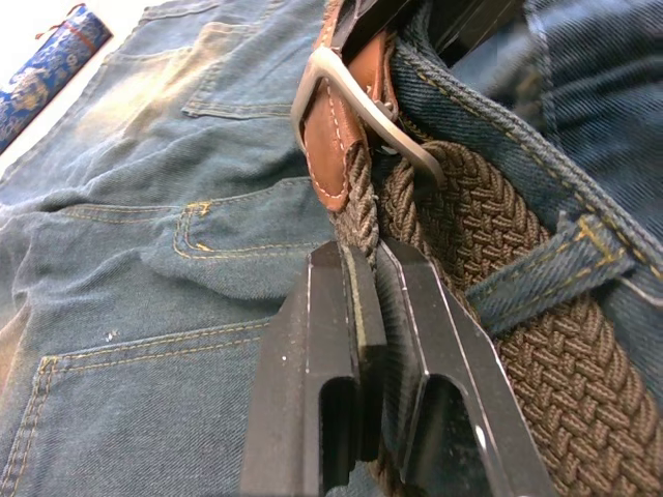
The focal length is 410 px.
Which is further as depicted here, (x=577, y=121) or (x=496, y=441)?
(x=577, y=121)

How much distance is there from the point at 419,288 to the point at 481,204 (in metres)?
0.041

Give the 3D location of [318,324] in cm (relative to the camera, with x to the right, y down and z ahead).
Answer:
(-0.2, 1.3, 6.5)

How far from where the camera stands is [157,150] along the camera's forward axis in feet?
0.839

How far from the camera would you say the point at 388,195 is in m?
0.097

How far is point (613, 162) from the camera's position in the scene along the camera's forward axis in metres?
0.124

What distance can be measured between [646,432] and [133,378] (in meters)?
0.185

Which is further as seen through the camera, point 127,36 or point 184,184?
point 127,36

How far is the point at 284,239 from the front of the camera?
179 mm

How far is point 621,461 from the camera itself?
6.9 cm

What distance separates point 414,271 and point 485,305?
1.09 inches

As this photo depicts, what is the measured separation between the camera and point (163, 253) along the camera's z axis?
213 millimetres

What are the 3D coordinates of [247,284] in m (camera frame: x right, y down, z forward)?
(-0.037, 0.017, 0.177)

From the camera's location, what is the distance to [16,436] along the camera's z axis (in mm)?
192

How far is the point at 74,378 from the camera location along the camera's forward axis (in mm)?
196

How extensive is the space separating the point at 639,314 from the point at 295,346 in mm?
73

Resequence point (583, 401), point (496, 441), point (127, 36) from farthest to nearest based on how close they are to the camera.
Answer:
point (127, 36) > point (583, 401) > point (496, 441)

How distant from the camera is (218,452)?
146mm

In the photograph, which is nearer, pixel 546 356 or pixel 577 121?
pixel 546 356

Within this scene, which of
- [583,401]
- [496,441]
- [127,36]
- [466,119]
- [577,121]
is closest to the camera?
[496,441]

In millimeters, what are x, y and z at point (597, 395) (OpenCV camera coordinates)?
(50, 28, 75)

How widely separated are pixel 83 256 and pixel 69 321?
0.140 ft

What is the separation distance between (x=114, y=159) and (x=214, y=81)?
0.307ft
